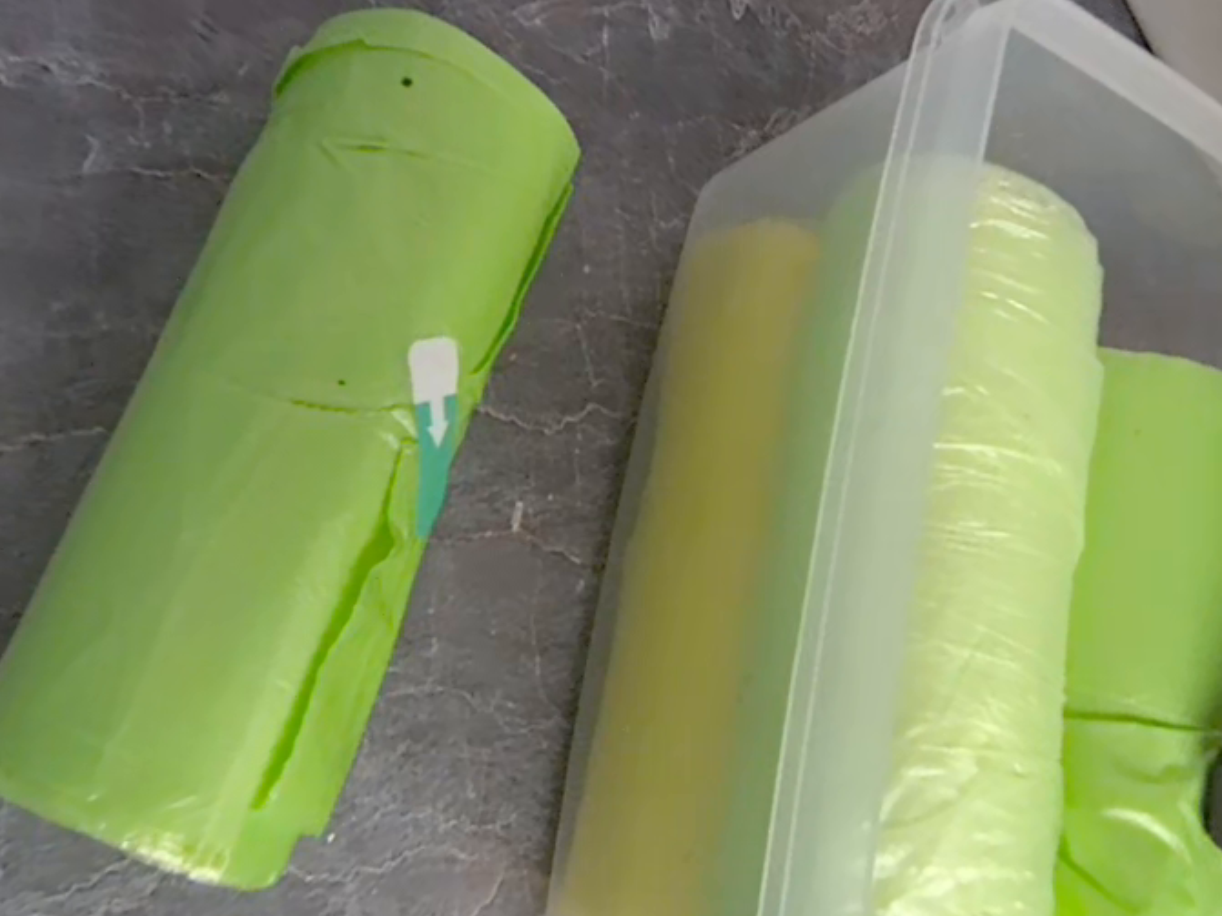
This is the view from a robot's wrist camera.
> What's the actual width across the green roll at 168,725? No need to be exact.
47 mm
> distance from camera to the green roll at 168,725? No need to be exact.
164 mm
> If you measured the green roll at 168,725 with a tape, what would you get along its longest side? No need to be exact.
122 mm
